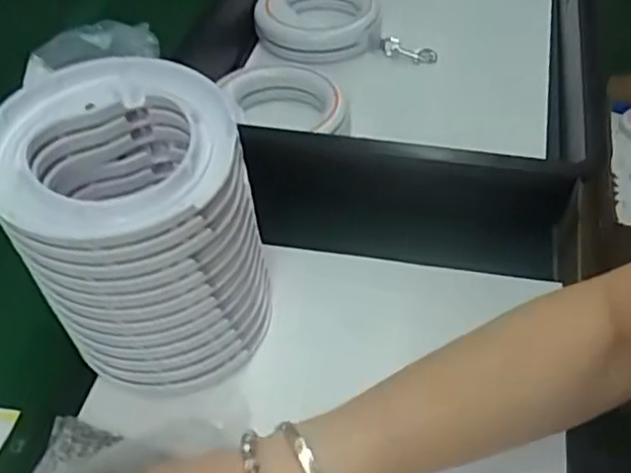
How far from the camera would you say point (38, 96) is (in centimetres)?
40.0

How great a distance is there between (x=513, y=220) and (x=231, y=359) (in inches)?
9.85

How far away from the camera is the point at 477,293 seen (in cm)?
51.0

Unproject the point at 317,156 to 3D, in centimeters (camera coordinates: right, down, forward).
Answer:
(0.2, -6.1, 51.5)

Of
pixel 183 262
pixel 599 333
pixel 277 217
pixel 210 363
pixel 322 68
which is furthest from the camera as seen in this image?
pixel 322 68

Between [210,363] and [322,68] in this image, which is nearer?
[210,363]

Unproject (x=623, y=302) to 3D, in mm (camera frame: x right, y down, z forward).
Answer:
(154, 33, 322)

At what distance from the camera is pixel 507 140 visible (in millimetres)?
758

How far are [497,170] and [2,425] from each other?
380 millimetres

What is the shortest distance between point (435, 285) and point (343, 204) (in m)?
0.103

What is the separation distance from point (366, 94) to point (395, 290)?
0.293 metres

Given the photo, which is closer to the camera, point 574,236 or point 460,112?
point 574,236

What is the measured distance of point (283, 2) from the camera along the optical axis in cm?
72.2

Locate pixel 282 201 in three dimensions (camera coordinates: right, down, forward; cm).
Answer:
(-2.6, -2.8, 54.2)

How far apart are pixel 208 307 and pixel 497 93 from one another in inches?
18.09

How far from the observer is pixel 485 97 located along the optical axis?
72.4 centimetres

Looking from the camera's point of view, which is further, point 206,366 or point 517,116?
point 517,116

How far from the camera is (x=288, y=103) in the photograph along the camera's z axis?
0.643 m

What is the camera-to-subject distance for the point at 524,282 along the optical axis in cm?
49.7

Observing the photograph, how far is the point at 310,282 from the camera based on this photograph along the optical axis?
0.526 m

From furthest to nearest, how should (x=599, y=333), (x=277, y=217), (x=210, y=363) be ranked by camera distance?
(x=277, y=217) > (x=210, y=363) > (x=599, y=333)

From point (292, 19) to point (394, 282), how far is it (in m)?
0.328

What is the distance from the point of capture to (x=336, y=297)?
0.526 m
